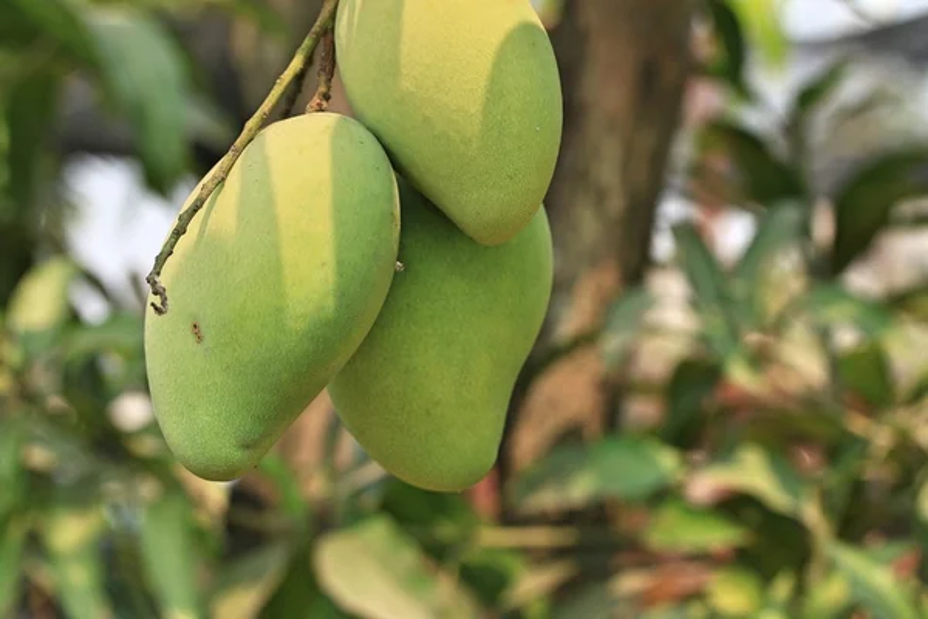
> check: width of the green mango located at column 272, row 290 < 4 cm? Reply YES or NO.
NO.
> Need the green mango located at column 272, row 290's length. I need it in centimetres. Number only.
12.2
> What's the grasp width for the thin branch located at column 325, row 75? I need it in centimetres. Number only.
0.5
